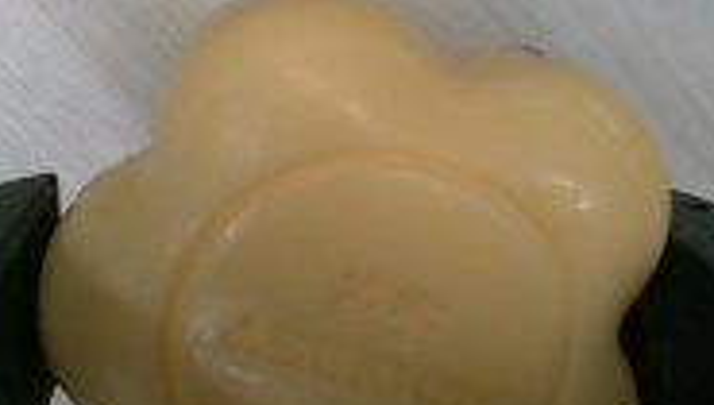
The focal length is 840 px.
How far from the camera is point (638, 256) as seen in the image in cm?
8.3

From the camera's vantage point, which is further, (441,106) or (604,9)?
(604,9)

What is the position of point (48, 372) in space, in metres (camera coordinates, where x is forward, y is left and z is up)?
(0.088, 0.033, -0.018)

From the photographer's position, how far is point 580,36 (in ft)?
0.47

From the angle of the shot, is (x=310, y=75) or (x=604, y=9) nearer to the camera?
(x=310, y=75)

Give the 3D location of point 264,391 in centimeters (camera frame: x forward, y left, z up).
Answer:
(7.5, 0.8, -1.7)

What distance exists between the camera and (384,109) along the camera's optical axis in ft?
0.24

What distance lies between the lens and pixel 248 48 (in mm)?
73

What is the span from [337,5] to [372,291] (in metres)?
0.03

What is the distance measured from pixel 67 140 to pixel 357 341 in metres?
0.09

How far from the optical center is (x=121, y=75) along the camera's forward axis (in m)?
0.14

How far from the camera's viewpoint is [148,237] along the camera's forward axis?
0.247 feet

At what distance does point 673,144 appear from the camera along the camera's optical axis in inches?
5.84

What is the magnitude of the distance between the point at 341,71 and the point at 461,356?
27 mm

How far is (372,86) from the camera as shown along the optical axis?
7.3cm

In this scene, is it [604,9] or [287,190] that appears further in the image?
[604,9]

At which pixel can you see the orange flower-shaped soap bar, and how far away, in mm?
[360,298], 74 mm
